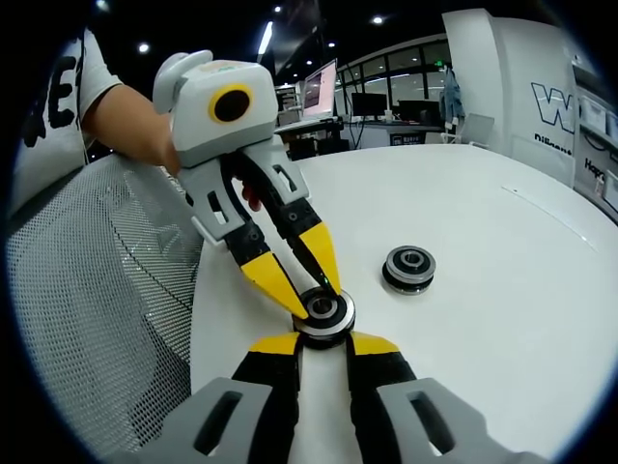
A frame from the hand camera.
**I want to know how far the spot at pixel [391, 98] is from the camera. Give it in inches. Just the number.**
119.3

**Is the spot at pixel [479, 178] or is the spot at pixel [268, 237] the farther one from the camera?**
spot at pixel [479, 178]

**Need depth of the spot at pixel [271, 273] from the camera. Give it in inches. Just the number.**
4.7

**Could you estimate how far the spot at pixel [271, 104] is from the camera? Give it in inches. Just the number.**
3.9

